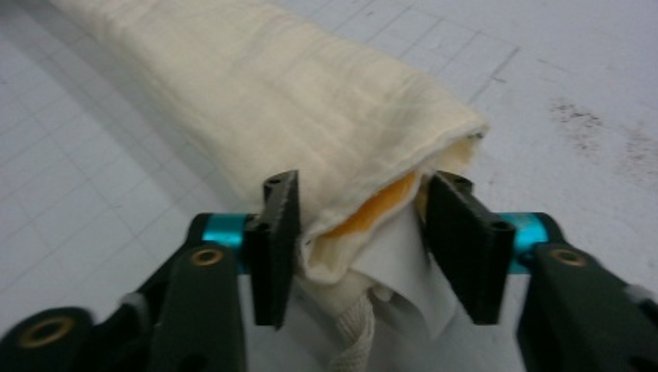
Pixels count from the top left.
Camera-to-surface at (112,245) range? Reply in plain English.
=> The distance from the camera to the surface at (112,245) is 117 mm.
Range to the surface at (103,177)? Reply in plain English.
=> The range from the camera to the surface at (103,177) is 134 mm.
What's the distance to the surface at (488,169) from the camera position? Reply in plain English.
=> The surface at (488,169) is at a depth of 118 mm.
Depth-wise, which is further back, the surface at (514,256) or the surface at (455,16)? Reply in plain English.
=> In terms of distance to the camera, between the surface at (514,256) and the surface at (455,16) the larger belongs to the surface at (455,16).
Report the depth value at the surface at (45,87). Reply in plain English.
=> Measured from the camera, the surface at (45,87) is 168 mm away.
If you measured straight from the surface at (488,169) to the surface at (455,16) with a ruler, what would you get? Reply in plain English.
=> The distance from the surface at (488,169) to the surface at (455,16) is 92 mm.
